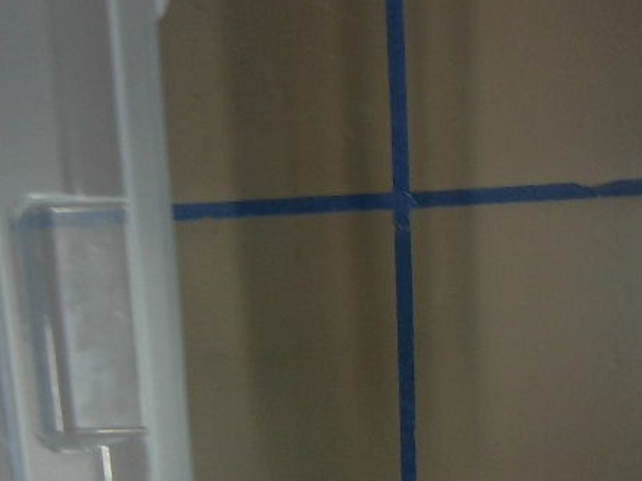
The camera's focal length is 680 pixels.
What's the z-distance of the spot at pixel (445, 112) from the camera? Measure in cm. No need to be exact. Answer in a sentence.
The distance between the lens and the spot at pixel (445, 112) is 40 centimetres.
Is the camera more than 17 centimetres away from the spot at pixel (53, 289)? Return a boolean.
true
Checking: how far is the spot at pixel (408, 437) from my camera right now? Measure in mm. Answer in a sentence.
The camera is separated from the spot at pixel (408, 437) by 426 millimetres.
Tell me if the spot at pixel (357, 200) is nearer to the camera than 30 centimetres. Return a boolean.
false
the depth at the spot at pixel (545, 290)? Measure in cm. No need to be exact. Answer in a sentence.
The spot at pixel (545, 290) is at a depth of 41 centimetres.
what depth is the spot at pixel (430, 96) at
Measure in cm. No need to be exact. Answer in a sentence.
The spot at pixel (430, 96) appears at a camera distance of 40 centimetres.
